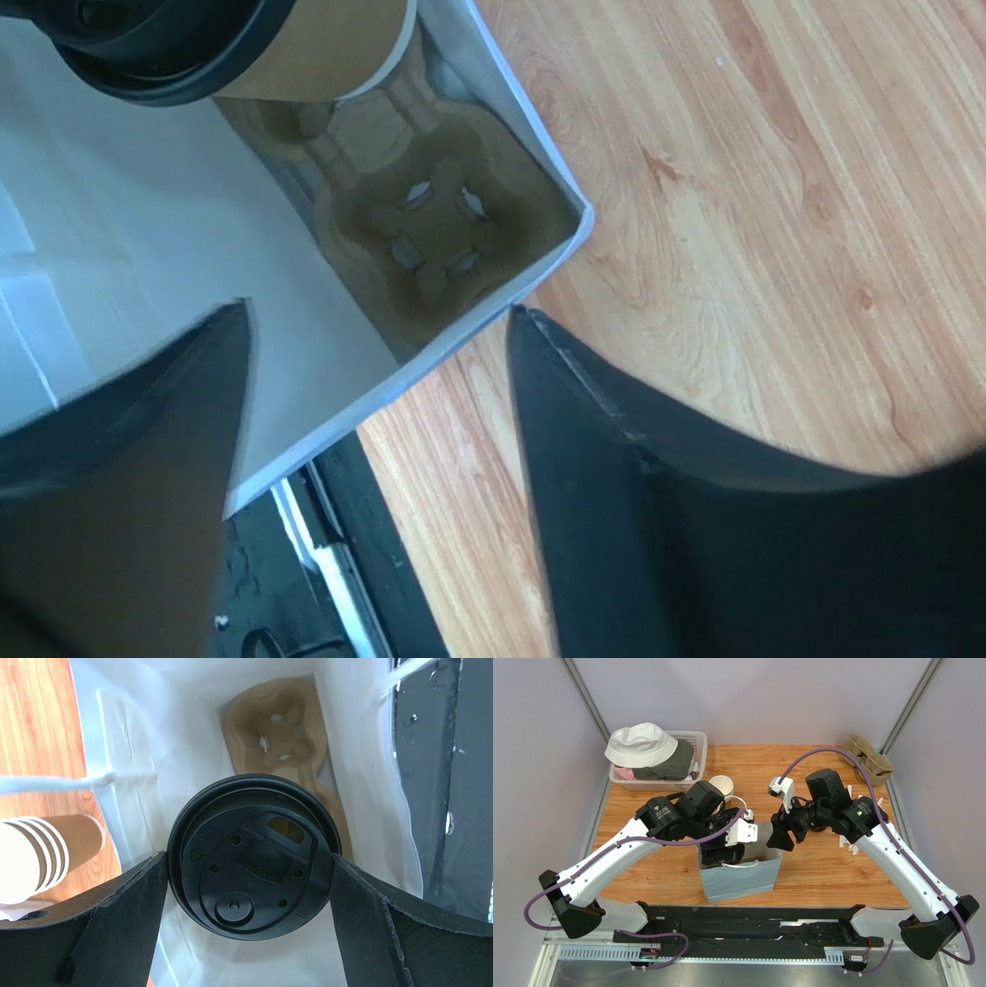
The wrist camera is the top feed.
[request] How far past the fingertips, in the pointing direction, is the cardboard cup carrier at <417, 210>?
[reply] I'd say 0.175 metres.
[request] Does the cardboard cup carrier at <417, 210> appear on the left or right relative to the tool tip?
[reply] Right, judging by the image.
